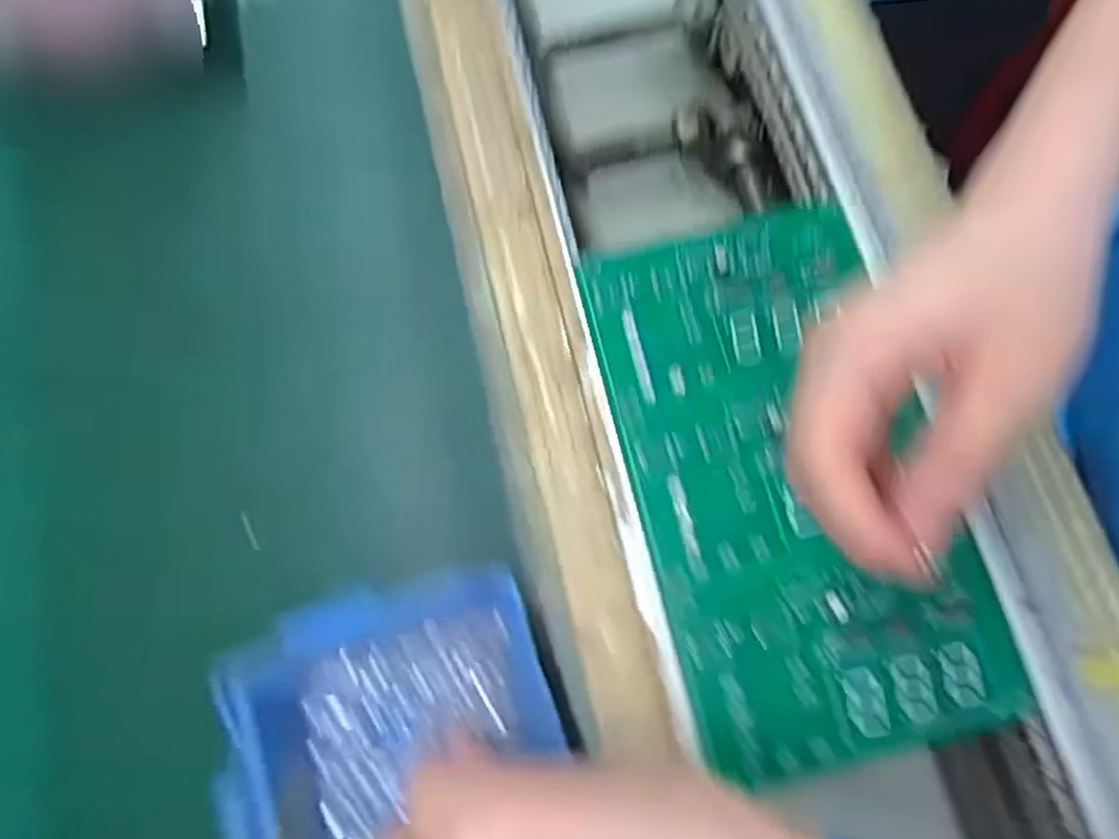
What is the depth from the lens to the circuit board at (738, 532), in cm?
30.3
